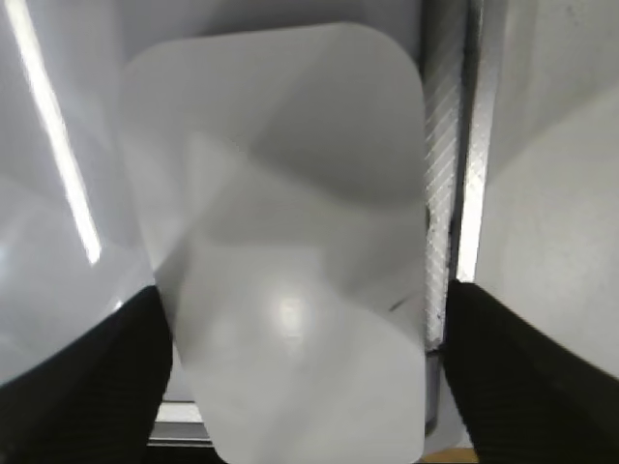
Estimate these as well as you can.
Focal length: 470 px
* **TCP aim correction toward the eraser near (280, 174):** left by 0.2 inches, then up by 1.5 inches
